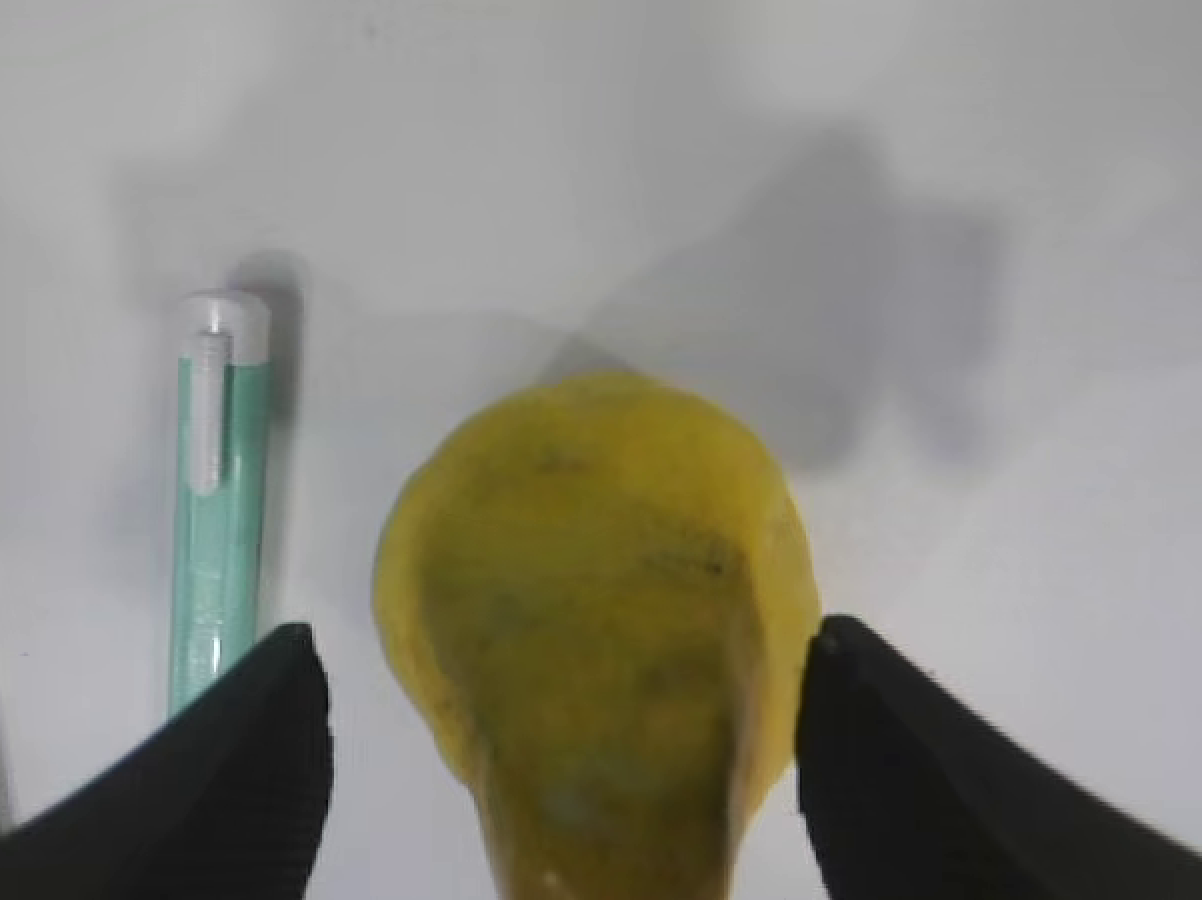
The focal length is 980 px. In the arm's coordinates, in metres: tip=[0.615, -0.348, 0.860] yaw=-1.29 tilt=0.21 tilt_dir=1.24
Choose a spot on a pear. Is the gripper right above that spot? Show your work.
Pear: pixel (603, 641)
Spot straight below the gripper: (555, 647)
Offset right in the image ~ 0.007 m
Offset up in the image ~ 0.005 m
Image right, in the arm's axes = (cos(yaw), sin(yaw)) = (cos(-1.29), sin(-1.29)) = (0.277, -0.961)
Image up, in the arm's axes = (-sin(yaw), cos(yaw)) = (0.961, 0.277)
Move = offset right * image right + offset up * image up = 0.007 * (0.277, -0.961) + 0.005 * (0.961, 0.277) = (0.007, -0.005) m
Target = tip + move = (0.615, -0.348) + (0.007, -0.005) = (0.622, -0.353) m
Length of the move = sqrt(0.007**2 + (-0.005)**2) = 0.009 m
Lined up (within 0.02 m)? 0.009 < 0.02, so yes
